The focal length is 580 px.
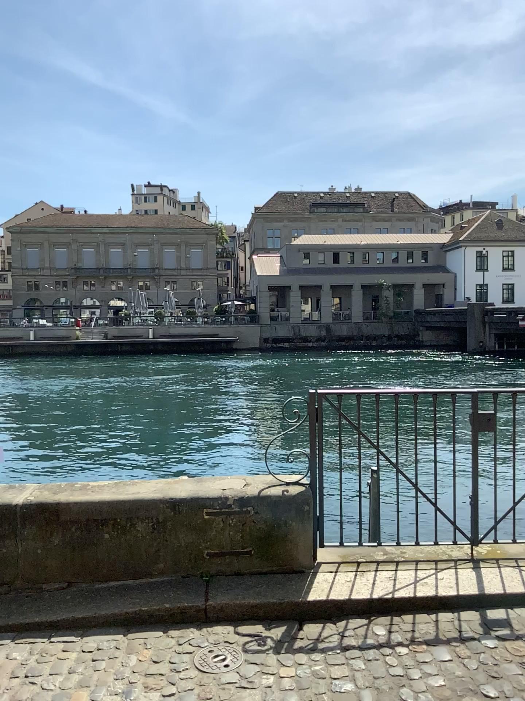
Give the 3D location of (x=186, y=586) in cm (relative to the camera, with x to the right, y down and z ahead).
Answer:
(-44, 134, 328)

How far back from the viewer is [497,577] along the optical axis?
3219mm

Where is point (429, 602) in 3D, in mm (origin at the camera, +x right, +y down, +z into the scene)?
(870, 1331, 3057)

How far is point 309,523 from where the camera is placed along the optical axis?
11.4 ft

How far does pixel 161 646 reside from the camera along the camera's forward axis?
279cm

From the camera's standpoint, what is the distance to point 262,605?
3.07 meters

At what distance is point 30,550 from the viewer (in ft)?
11.0

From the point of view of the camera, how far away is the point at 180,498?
135 inches

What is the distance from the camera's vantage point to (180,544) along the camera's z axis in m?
3.41

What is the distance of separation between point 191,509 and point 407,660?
4.64 feet

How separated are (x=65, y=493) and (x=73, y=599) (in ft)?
1.92

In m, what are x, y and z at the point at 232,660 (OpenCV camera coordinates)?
(-0.14, 1.41, 2.63)

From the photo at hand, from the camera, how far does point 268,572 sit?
3.41m

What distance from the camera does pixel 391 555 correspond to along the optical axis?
142 inches
